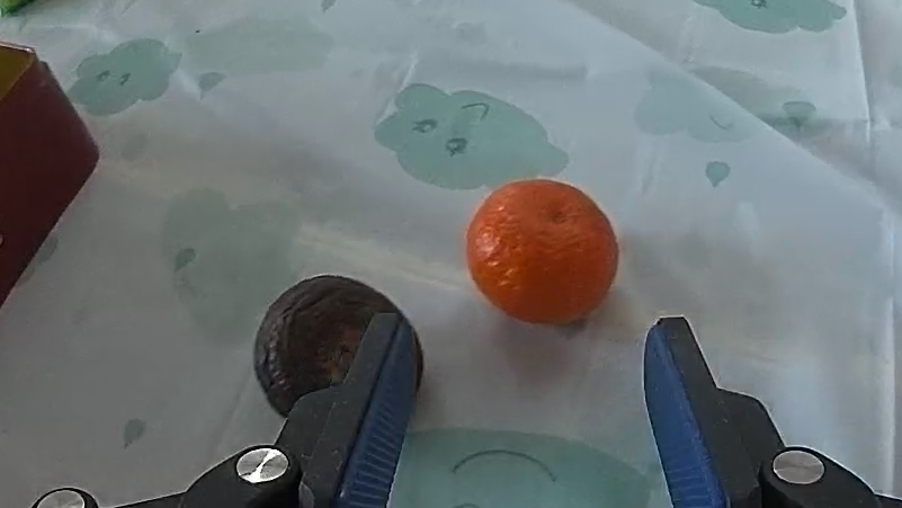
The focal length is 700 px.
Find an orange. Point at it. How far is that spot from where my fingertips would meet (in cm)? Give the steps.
Where the fingertips would meet: pixel (532, 345), depth ≈ 12.9 cm
Orange: pixel (537, 237), depth ≈ 16.5 cm
Forward = object depth − fingertip depth = 16.5 − 12.9 = 3.6 cm
Right of the fingertips ≈ 0.2 cm
Down from the fingertips ≈ -1.7 cm
Straight-line distance = √(forward² + right² + down²) = √(3.6² + 0.2² + (-1.7)²) = 4.0 cm
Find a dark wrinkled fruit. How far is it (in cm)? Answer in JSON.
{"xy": [306, 344], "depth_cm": 15.1}
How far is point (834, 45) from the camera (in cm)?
24.6
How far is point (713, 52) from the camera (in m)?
0.25
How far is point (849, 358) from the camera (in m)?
0.16
